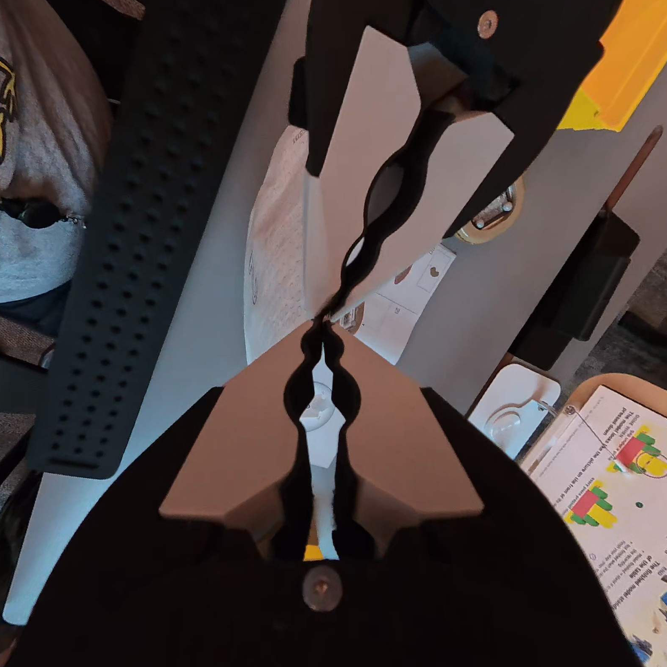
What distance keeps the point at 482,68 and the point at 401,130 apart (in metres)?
0.03

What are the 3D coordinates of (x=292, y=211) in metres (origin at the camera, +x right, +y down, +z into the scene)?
(-0.035, -0.102, 0.296)

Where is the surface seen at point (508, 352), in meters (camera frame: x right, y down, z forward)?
(0.303, 0.035, 0.594)

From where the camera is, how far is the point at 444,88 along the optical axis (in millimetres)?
131

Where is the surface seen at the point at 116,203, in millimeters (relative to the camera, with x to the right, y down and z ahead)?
(-214, -126, 339)

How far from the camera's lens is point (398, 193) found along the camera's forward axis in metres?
0.14

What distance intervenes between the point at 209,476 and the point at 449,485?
0.05 m

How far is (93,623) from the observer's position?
4.7 centimetres

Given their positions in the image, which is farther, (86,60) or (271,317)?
(86,60)

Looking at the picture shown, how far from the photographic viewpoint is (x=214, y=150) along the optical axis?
0.35 meters

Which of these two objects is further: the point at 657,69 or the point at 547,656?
the point at 657,69

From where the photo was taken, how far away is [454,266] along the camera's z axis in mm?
493

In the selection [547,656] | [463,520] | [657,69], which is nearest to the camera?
[547,656]

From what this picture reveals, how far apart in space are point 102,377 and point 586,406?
60.9 cm

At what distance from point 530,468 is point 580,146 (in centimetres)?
44.8

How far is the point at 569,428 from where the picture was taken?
45.8cm

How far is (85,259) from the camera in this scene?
0.35 meters

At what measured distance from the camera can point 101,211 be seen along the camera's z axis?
0.34 metres

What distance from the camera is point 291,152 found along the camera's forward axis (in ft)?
1.14

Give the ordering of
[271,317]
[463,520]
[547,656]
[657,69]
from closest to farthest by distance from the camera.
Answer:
[547,656], [463,520], [271,317], [657,69]

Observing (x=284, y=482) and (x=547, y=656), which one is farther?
(x=284, y=482)

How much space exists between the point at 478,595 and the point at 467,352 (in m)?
0.54

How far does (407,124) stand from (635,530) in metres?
0.53
